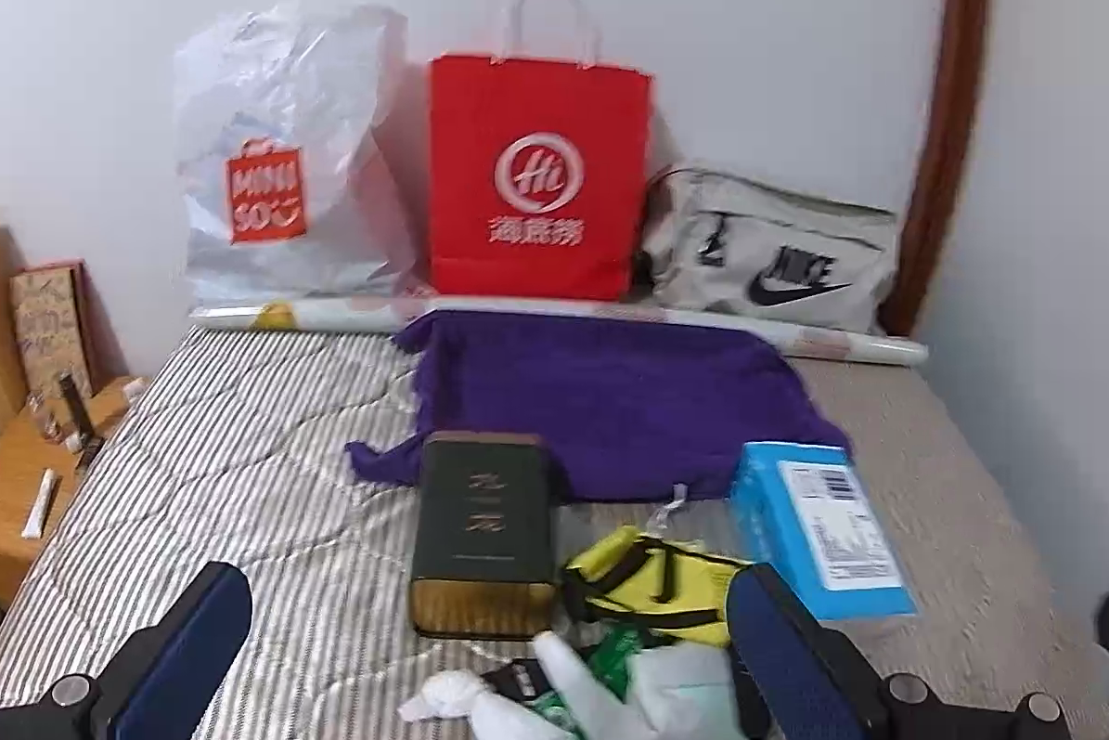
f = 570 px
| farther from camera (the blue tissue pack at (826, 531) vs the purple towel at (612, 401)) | purple towel |
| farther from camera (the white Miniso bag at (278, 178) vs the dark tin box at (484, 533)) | white Miniso bag |
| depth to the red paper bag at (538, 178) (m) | 0.560 |
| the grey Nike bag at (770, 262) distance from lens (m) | 0.579 |
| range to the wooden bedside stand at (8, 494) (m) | 0.565 |
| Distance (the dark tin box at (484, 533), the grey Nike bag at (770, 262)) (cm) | 47.9 |
